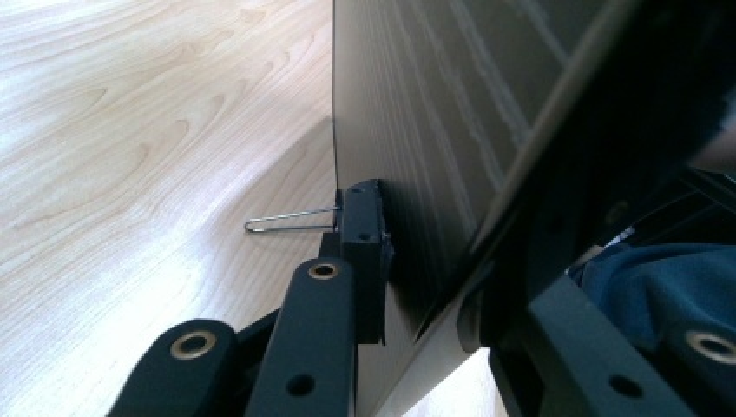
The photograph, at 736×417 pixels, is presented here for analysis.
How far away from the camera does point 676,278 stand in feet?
0.97

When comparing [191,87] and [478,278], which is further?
[191,87]

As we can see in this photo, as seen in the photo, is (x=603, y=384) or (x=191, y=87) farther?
(x=191, y=87)

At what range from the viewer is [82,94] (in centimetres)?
29.3

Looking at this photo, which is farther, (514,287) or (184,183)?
(184,183)

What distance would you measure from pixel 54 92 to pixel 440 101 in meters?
0.34

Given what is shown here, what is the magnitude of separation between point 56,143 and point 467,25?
308mm

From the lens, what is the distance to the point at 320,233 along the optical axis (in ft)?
1.00

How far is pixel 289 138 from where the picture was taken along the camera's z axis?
35.3cm

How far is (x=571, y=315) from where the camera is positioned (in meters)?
0.06

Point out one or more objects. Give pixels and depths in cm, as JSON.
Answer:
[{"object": "board", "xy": [417, 131], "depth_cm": 8.5}, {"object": "black binder clip", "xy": [363, 216], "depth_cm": 9.4}]

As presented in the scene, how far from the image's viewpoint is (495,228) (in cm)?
5.3

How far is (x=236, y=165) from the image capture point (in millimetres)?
311

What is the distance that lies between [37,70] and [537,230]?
382 mm

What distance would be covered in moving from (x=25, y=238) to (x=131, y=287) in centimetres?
6.6

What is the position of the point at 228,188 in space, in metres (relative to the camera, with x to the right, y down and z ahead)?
(-0.110, -0.016, 0.296)

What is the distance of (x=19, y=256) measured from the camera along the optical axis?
0.21 meters

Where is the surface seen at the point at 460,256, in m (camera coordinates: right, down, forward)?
(0.015, 0.008, 0.061)
